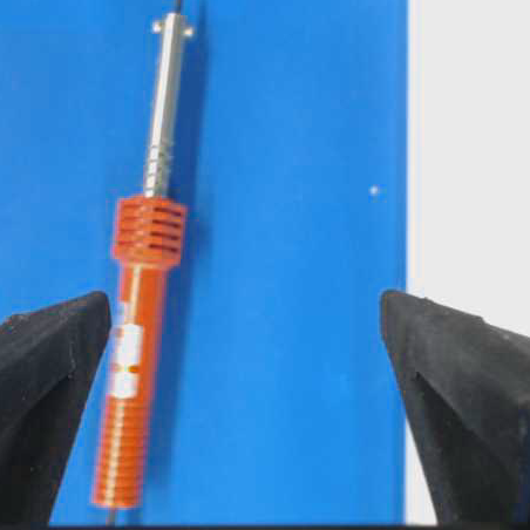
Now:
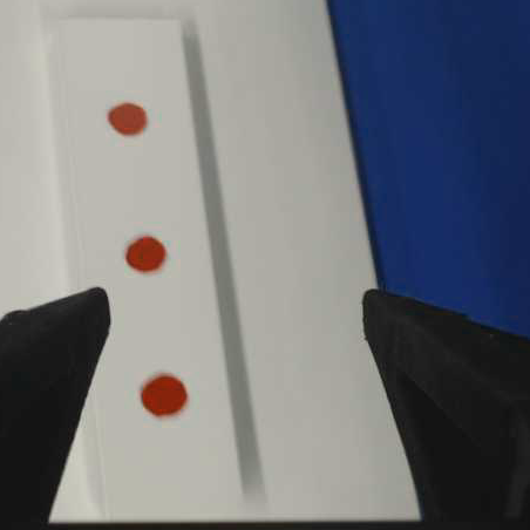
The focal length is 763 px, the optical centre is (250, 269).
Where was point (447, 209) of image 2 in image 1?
out of view
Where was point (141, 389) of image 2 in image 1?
out of view
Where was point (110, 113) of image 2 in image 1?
out of view
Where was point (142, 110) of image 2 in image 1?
out of view
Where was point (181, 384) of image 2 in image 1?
out of view
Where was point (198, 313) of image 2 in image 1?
out of view
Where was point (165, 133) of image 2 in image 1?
out of view
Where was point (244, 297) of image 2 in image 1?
out of view
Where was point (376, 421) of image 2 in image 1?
out of view
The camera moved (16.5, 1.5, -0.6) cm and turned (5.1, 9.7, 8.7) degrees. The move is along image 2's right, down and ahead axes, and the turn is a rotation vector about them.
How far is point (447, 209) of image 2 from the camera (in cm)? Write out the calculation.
In image 1: out of view, so can't triangulate
Depth ~ 38.5 cm
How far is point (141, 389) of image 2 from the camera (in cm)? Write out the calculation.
In image 1: out of view, so can't triangulate
Depth ~ 31.2 cm
